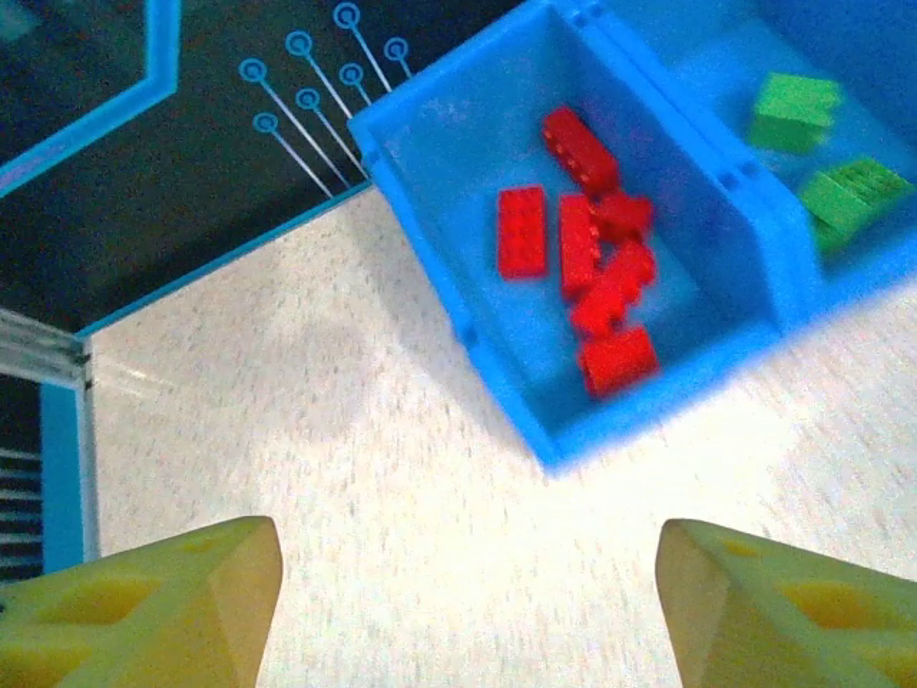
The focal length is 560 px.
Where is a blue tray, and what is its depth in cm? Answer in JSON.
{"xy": [453, 136], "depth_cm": 37.9}
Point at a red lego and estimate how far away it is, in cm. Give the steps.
Location: (520, 207)
Edge pixels: (522, 188), (522, 277)
Apparent size = 277 - 188 = 89 px
True size ≈ 6.5 cm
Depth = focal length × true size / apparent size = 560 × 6.5 / 89 = 40.9 cm
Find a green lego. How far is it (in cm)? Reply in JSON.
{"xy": [794, 108], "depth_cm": 33.8}
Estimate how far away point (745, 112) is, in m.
0.381
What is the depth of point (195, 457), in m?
0.439
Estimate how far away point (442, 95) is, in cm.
34.7
